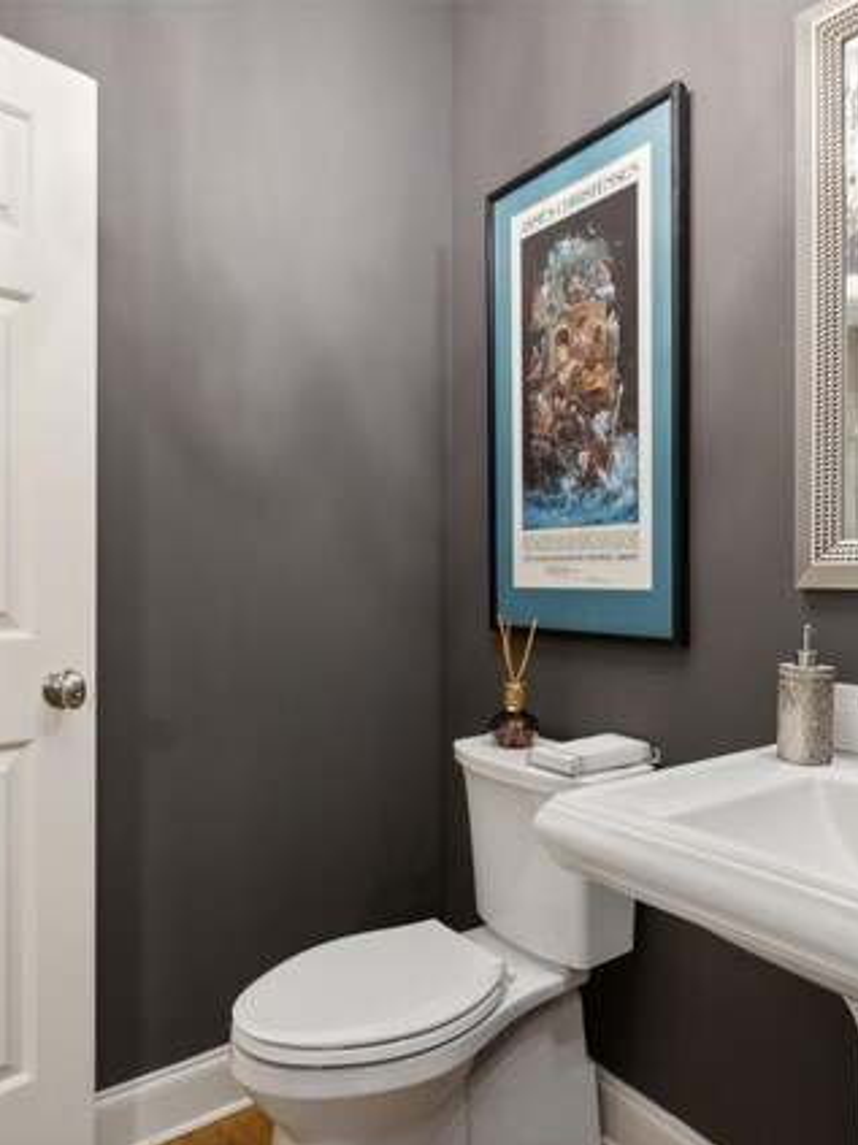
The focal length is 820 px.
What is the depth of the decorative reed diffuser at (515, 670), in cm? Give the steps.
Opposite edges: (509, 620), (508, 749)
Actual size ≈ 25.6 cm
Apparent size = √((509 - 508)² + (749 - 620)²) = 129 px
Distance from the camera = focal length · actual size / apparent size = 820 · 25.6 / 129 = 162.7 cm
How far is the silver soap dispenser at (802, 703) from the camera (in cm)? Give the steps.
Opposite edges: (807, 623), (804, 765)
Actual size ≈ 20.5 cm
Apparent size = √((807 - 804)² + (765 - 623)²) = 142 px
Distance from the camera = focal length · actual size / apparent size = 820 · 20.5 / 142 = 118.4 cm
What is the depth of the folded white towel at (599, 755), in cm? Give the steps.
Opposite edges: (528, 760), (653, 748)
Actual size ≈ 22.5 cm
Apparent size = √((653 - 528)² + (760 - 748)²) = 126 px
Distance from the camera = focal length · actual size / apparent size = 820 · 22.5 / 126 = 146.4 cm
